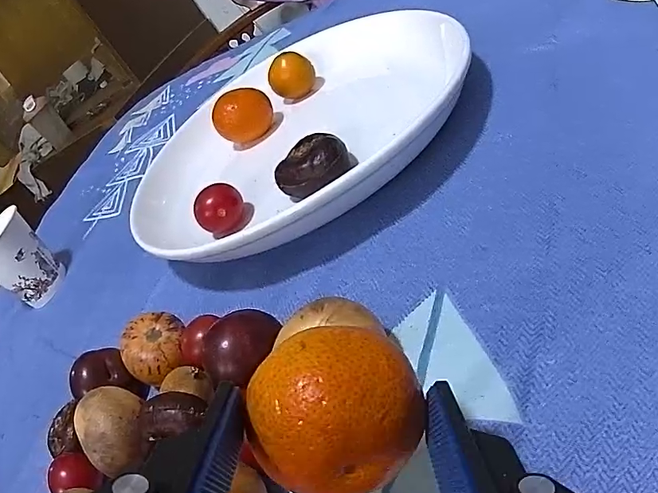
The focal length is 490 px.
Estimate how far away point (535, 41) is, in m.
0.285
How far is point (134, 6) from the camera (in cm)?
114.5
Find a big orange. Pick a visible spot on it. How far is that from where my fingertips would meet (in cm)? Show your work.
Where the fingertips would meet: pixel (340, 405), depth ≈ 12.9 cm
Big orange: pixel (334, 404), depth ≈ 10.4 cm
Ahead = object depth - fingertip depth = 10.4 - 12.9 = -2.5 cm
Right of the fingertips ≈ -0.1 cm
Down from the fingertips ≈ -0.7 cm
Distance = sqrt(ahead^2 + right^2 + down^2) = sqrt((-2.5)^2 + (-0.1)^2 + (-0.7)^2) = 2.6 cm
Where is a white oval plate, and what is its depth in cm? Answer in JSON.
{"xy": [393, 70], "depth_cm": 33.6}
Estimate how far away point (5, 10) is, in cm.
108.6
